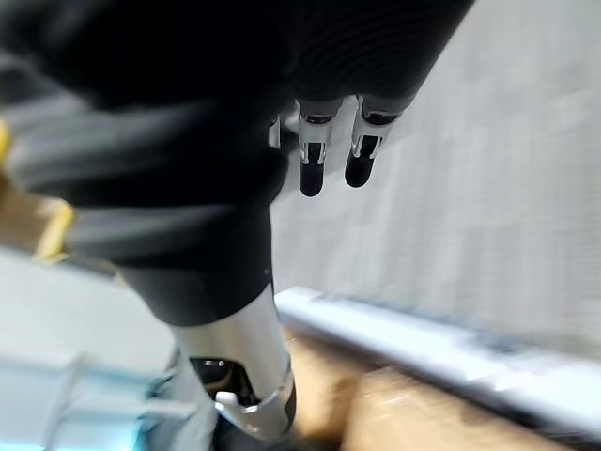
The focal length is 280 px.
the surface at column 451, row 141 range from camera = 32 inches
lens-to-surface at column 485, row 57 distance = 32 inches
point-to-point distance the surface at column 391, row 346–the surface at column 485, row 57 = 38 inches
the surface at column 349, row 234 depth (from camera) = 41 inches
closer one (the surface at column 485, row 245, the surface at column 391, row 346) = the surface at column 391, row 346
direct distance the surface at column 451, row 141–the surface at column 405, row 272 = 16 inches
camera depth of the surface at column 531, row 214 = 23 inches
